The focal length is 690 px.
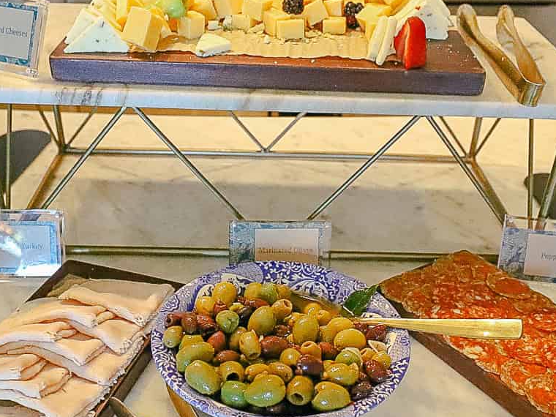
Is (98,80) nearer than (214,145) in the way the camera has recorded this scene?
Yes

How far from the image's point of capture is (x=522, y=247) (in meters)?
1.06

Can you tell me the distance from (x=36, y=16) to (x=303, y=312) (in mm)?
546

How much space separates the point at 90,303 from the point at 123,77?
311 mm

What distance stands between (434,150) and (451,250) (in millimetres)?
410

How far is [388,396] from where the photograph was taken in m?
0.78

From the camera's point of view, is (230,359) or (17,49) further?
(17,49)

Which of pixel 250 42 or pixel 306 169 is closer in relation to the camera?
pixel 250 42

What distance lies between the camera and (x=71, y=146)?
4.80 ft

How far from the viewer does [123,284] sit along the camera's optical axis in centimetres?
94

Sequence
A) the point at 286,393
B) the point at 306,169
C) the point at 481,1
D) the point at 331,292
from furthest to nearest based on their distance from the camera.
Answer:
1. the point at 481,1
2. the point at 306,169
3. the point at 331,292
4. the point at 286,393

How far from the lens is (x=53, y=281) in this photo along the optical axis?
3.27ft

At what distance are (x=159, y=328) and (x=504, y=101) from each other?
558 millimetres

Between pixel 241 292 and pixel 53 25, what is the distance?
0.58 metres

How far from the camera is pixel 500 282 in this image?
101cm

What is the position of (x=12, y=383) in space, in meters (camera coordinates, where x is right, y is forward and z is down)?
(-0.29, 0.74, 0.19)

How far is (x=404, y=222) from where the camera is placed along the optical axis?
1276 mm

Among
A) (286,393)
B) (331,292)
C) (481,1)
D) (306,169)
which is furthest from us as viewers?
(481,1)

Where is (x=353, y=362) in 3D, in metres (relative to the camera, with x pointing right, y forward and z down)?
(0.08, 0.75, 0.17)

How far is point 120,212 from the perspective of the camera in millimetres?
1262

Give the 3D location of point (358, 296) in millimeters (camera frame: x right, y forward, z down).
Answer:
(102, 878, 113)

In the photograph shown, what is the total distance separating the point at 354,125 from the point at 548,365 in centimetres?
86

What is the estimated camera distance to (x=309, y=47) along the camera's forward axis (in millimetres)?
1015
